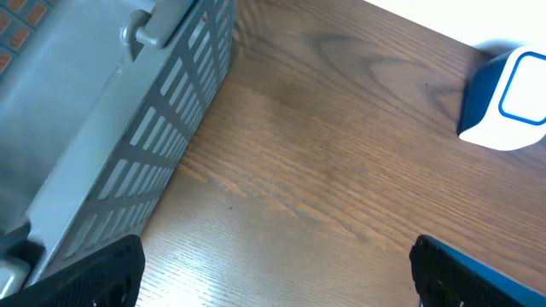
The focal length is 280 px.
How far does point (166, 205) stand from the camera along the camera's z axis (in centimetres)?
36.7

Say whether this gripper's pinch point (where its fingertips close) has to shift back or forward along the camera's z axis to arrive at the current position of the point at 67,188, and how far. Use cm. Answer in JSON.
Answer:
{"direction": "forward", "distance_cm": 4.8}

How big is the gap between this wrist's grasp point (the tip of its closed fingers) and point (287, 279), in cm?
30.5

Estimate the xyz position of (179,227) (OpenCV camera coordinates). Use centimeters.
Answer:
(-12.7, 9.7, 36.5)

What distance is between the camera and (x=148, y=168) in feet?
0.765

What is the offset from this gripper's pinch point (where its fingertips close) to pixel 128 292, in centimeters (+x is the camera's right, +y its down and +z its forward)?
(-4.7, 1.2, -0.5)

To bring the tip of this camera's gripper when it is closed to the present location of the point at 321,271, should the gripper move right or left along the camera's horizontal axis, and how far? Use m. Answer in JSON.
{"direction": "right", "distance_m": 0.063}

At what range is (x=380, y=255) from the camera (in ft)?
1.261

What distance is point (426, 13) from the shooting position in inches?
16.42

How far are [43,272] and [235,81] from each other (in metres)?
0.315

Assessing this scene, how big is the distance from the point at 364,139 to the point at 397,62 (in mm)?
135

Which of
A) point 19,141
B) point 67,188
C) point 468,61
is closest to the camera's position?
point 67,188

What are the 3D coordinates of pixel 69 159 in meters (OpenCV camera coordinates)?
(-0.109, 0.003, 0.145)

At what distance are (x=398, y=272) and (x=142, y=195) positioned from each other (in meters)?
0.346

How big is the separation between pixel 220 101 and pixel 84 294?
0.342m

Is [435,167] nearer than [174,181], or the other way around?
[174,181]

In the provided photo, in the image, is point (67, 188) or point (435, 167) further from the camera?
point (435, 167)

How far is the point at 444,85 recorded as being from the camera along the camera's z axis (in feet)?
1.406

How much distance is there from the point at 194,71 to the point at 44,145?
10.80 inches

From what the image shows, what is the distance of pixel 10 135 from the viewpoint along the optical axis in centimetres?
35.6

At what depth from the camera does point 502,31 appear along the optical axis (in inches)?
15.57

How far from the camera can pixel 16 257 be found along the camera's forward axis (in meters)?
0.132

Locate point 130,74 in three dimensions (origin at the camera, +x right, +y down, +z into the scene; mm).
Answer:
(-82, -45, 155)

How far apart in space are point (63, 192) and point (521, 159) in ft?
1.857

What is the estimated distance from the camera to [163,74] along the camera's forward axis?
16.8 centimetres

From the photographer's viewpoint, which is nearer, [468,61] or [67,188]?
[67,188]

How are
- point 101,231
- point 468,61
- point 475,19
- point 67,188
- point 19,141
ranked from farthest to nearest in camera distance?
point 468,61
point 475,19
point 19,141
point 101,231
point 67,188
